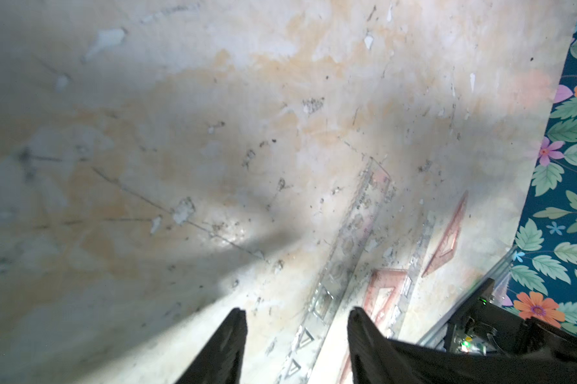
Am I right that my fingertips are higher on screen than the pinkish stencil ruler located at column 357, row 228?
nope

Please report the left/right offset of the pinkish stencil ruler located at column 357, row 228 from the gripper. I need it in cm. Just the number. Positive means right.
+4.2

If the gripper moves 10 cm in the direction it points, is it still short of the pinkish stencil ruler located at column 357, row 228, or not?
nope

